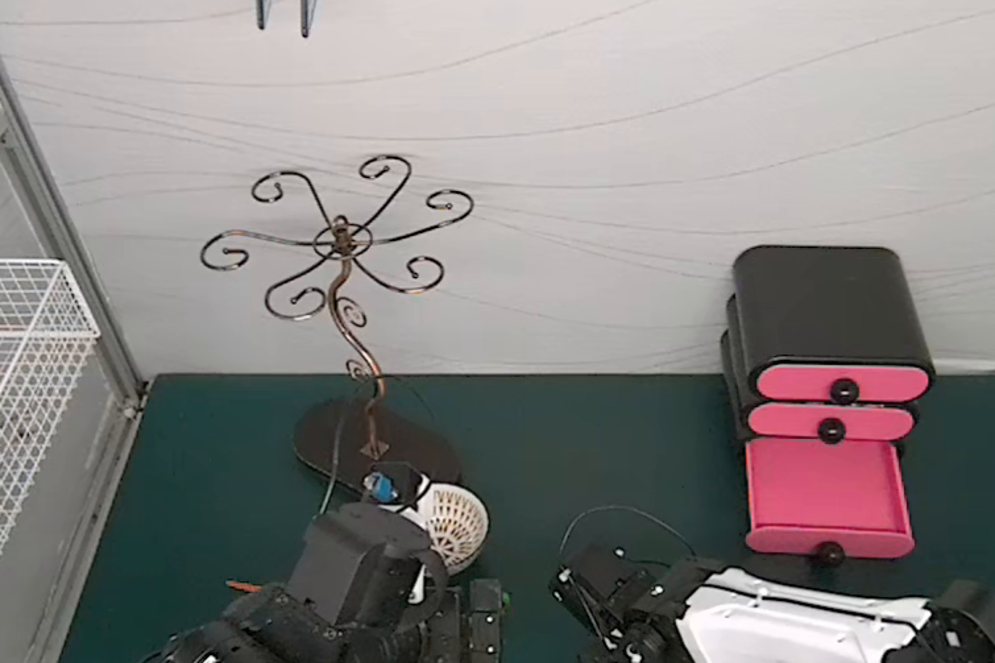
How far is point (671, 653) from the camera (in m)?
0.704
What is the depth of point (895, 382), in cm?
103.6
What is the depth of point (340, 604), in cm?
52.3
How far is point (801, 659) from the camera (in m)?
0.607
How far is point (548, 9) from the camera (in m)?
0.914
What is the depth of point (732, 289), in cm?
116.5
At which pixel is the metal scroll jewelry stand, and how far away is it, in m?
(335, 442), 1.149 m
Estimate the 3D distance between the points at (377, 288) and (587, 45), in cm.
32.5
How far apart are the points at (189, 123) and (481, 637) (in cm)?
67.1
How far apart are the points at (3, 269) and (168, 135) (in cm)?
30.4
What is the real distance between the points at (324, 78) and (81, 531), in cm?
60.5
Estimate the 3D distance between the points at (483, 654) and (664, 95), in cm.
62.6
